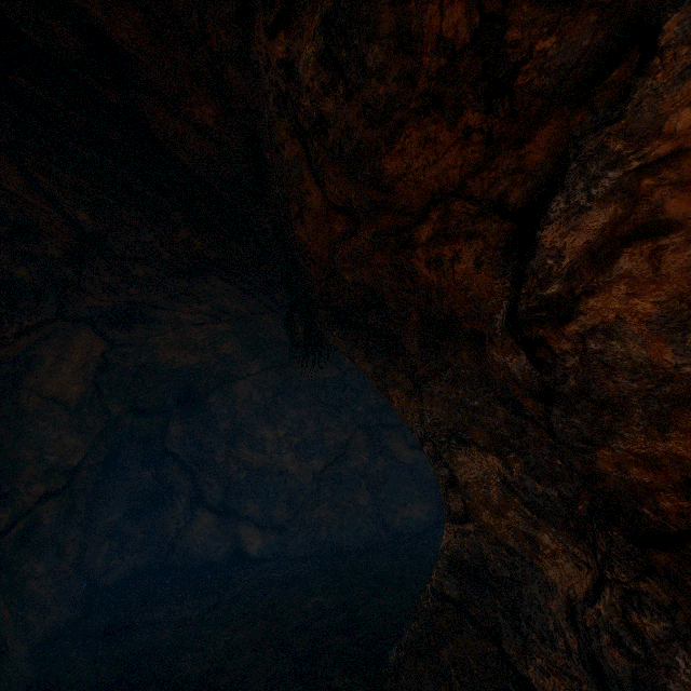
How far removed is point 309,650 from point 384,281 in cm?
425

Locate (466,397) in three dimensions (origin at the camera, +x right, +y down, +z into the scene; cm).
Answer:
(95, 41, 271)

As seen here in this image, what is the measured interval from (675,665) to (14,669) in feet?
20.9

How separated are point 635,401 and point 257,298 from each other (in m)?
5.51

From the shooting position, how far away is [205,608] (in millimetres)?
5379

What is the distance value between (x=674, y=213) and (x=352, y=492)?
794 centimetres

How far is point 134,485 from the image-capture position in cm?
768

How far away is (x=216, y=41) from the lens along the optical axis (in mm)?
2100

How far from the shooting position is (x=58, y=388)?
5.27 metres

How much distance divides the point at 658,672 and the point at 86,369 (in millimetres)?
6864

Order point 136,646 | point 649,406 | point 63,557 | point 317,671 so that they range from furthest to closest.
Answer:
point 63,557 → point 136,646 → point 317,671 → point 649,406

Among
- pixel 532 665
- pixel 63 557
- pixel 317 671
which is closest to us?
pixel 532 665

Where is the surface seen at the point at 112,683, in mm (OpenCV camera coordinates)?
(-2579, 3752, 3830)

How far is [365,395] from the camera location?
9016 mm

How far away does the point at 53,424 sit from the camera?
212 inches

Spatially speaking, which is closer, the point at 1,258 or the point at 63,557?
the point at 1,258

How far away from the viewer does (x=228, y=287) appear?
5387 millimetres

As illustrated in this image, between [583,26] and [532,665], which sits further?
[532,665]

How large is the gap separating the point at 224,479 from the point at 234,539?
4.33 ft

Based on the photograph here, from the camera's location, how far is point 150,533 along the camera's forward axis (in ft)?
25.1

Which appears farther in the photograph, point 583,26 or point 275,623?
point 275,623

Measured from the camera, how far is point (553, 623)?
212 centimetres

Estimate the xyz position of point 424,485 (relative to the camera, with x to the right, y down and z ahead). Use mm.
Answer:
(1936, 3411, 8430)
